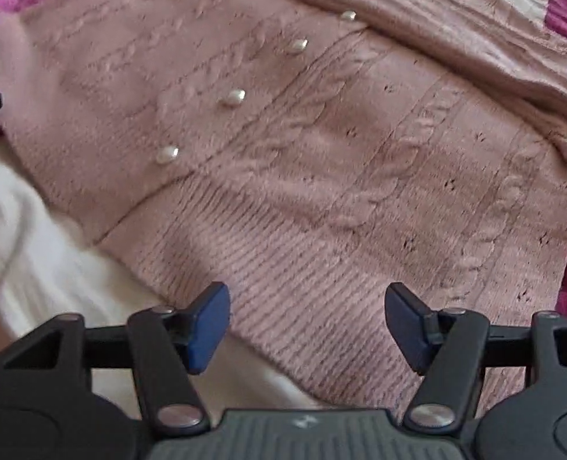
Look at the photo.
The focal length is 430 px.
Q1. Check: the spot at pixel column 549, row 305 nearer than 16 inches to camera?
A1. Yes.

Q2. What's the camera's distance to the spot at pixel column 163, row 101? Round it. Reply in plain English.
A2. Its depth is about 10 inches.

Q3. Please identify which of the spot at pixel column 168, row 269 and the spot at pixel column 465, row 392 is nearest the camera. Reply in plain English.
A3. The spot at pixel column 465, row 392 is in front.

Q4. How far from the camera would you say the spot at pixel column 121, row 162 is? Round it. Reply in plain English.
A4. Depth: 9 inches.

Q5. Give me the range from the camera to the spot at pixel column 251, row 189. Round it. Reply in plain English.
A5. Somewhere near 9 inches.

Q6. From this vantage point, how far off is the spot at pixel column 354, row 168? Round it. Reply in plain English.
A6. 10 inches from the camera.

